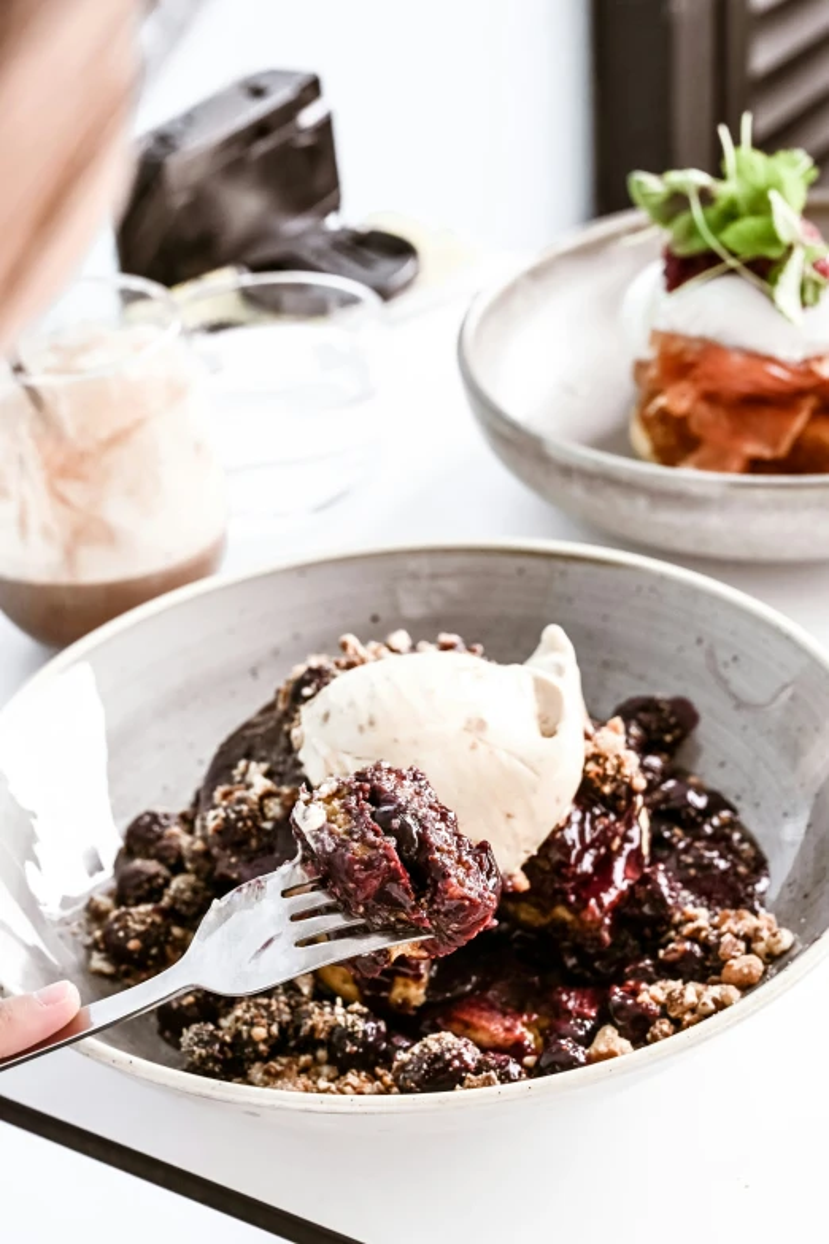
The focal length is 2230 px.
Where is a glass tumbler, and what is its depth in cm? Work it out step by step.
Position in the image: (289, 386)
Endpoints: (277, 275), (302, 513)
Span in the image = √((302 − 277)² + (513 − 275)²) = 239 px
Real span ≈ 8.3 cm
Depth = focal length × real span / span in the image = 2230 × 8.3 / 239 = 77.4 cm
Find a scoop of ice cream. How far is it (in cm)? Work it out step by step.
Position in the image: (462, 735)
Endpoints: (304, 706), (583, 757)
Span in the image = √((583 − 304)² + (757 − 706)²) = 284 px
Real span ≈ 6.7 cm
Depth = focal length × real span / span in the image = 2230 × 6.7 / 284 = 52.6 cm
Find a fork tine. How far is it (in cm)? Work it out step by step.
Position in the image: (348, 949)
Endpoints: (302, 959), (421, 936)
Span in the image = √((421 − 302)² + (959 − 936)²) = 121 px
Real span ≈ 2.5 cm
Depth = focal length × real span / span in the image = 2230 × 2.5 / 121 = 46.1 cm
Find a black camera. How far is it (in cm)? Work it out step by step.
Position in the image: (251, 194)
Endpoints: (140, 172), (413, 248)
Span in the image = √((413 − 140)² + (248 − 172)²) = 283 px
Real span ≈ 11.1 cm
Depth = focal length × real span / span in the image = 2230 × 11.1 / 283 = 87.5 cm
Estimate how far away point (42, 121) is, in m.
0.310
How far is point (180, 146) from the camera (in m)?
0.849
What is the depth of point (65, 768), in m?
0.564
